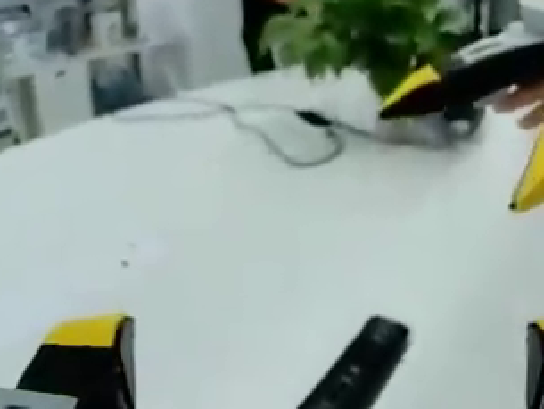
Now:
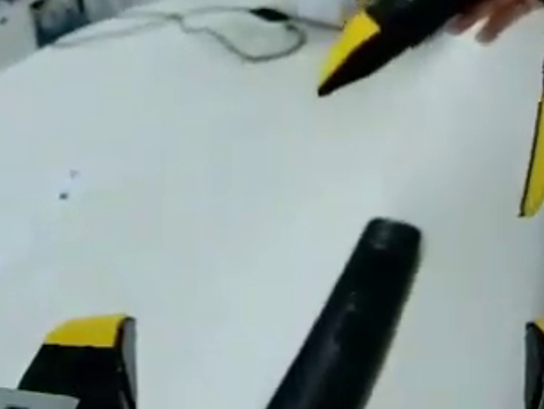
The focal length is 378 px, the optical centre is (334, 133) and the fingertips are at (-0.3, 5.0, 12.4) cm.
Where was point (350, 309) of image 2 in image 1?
[344, 380]
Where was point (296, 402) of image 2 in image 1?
out of view
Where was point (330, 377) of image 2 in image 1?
out of view
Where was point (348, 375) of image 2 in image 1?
out of view
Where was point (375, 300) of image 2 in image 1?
[364, 376]
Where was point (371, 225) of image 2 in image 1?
[370, 322]
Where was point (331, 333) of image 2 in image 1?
[326, 395]
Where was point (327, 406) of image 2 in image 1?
out of view
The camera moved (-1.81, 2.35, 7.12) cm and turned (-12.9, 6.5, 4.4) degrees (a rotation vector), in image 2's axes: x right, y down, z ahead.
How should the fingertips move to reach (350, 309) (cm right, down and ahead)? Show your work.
Match in image 1: (344, 380)
Lens distortion: too large to triangulate
Depth ≈ 19.0 cm
Right of the camera ≈ 0.9 cm
Down from the camera ≈ 9.6 cm
From the fingertips = (right, down, depth) − fingertips = (0.9, 9.6, 19.0) − (-0.3, 5.0, 12.4) = (1.2, 4.6, 6.6) cm
Is that point where the fingertips would close? no
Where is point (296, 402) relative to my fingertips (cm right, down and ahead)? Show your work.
Match in image 1: out of view, so can't triangulate
Depth ≈ 14.4 cm
Right of the camera ≈ -1.8 cm
Down from the camera ≈ 12.6 cm
From the fingertips = (right, down, depth) − fingertips = (-1.8, 12.6, 14.4) − (-0.3, 5.0, 12.4) = (-1.5, 7.6, 2.0) cm
Is that point where the fingertips would close? no
